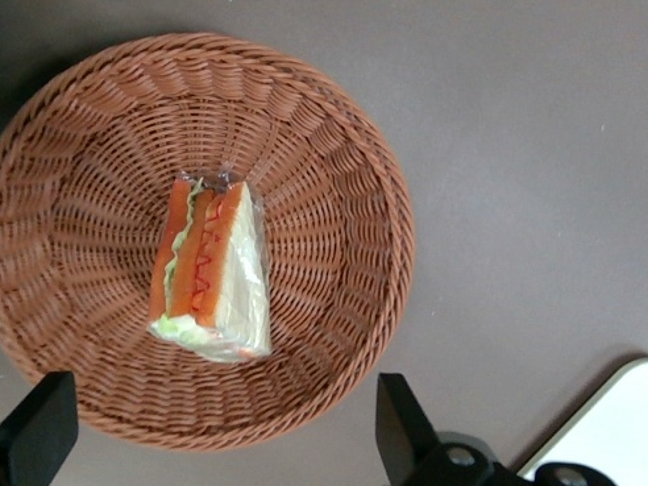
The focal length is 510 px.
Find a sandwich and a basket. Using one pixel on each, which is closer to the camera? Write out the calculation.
Sandwich: at (207, 306), depth ≈ 26.7 cm
Basket: at (78, 174), depth ≈ 35.7 cm
Compare the depths: 26.7 < 35.7
Answer: sandwich
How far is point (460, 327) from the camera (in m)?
0.43
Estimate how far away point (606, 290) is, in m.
0.43
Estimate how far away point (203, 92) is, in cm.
34.8
